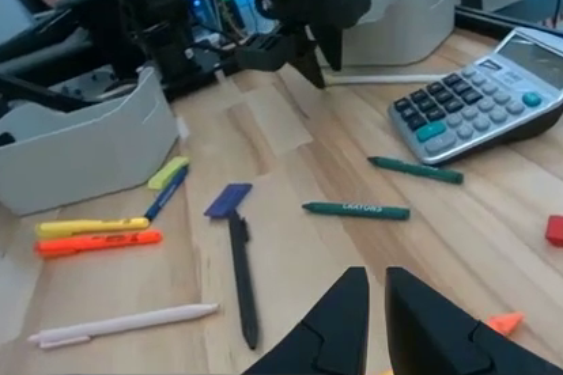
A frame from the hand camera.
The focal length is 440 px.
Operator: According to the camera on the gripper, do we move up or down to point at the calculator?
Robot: Up
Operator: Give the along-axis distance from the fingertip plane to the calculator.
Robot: ~271 mm
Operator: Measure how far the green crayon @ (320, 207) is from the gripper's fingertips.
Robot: ~234 mm
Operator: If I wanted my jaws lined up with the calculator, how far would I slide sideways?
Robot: 115 mm right
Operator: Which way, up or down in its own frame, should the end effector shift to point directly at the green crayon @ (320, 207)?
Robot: Down
